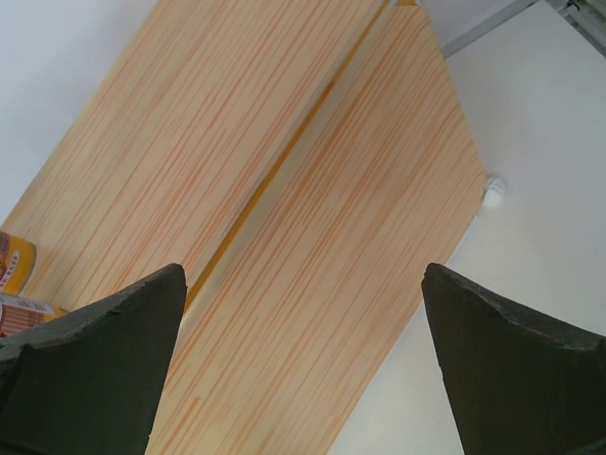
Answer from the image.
(1) So how far is point (451, 12) from point (255, 369) (meters)? No need to be exact.
Solution: around 0.55 metres
(2) Check: point (539, 98) nearer than 0.35 metres to camera?
Solution: no
(3) In this picture, how far from the camera is point (104, 227) (meters)? No need to be exact.
Solution: around 0.31 metres
(4) For point (407, 245) and point (255, 369), whose distance to the camera is larger?
Solution: point (407, 245)
